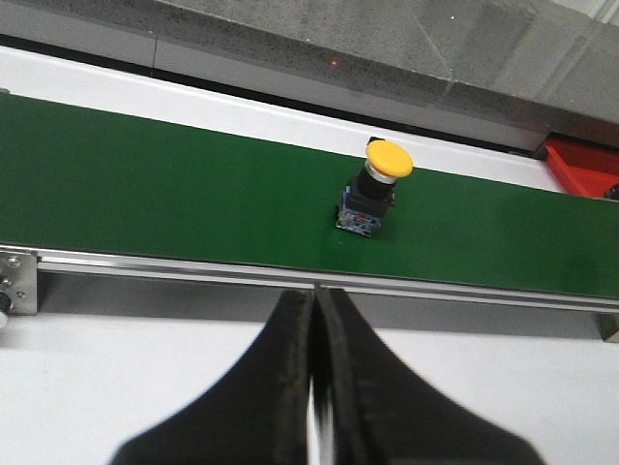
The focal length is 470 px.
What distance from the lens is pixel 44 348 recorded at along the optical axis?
320 mm

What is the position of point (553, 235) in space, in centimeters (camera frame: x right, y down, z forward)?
(24.8, 2.5, 48.7)

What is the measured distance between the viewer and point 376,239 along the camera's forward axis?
15.61 inches

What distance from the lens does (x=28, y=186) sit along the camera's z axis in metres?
0.322

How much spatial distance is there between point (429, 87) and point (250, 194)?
1.171 feet

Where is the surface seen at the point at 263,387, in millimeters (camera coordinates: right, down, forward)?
(-7, 27, 73)

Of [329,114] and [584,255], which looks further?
[329,114]

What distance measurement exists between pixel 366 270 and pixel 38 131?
270mm

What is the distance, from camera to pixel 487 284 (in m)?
0.401

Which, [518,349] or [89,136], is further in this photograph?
[518,349]

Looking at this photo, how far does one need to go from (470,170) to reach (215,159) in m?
0.410

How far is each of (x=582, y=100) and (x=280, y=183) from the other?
579 mm

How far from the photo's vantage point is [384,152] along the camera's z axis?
361 millimetres

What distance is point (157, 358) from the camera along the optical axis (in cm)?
34.0

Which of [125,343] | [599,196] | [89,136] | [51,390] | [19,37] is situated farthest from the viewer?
[599,196]

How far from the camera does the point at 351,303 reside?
10.9cm

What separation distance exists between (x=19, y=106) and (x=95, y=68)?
20.1cm

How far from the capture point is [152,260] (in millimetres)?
315

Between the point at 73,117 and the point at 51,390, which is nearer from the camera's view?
the point at 51,390

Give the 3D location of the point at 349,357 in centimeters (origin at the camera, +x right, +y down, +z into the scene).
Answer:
(0.7, 2.6, 8.4)

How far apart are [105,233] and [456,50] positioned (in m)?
0.593

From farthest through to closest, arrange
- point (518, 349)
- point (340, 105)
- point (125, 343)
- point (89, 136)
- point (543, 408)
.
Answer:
point (340, 105) → point (518, 349) → point (543, 408) → point (89, 136) → point (125, 343)

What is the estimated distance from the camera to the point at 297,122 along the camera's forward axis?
620 mm
